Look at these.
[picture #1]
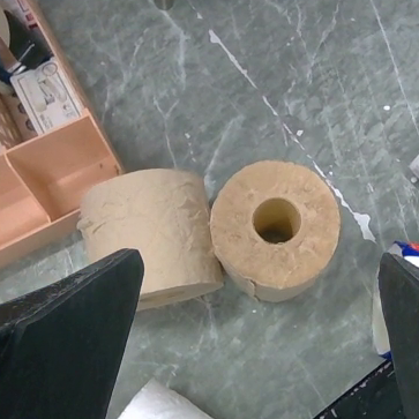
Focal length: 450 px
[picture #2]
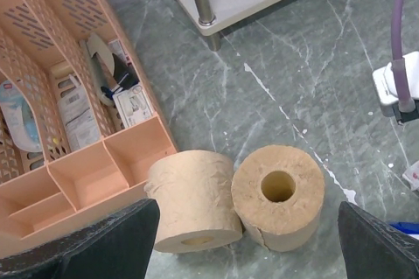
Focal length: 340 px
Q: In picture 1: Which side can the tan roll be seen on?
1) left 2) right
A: 2
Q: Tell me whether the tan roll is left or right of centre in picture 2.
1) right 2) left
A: 1
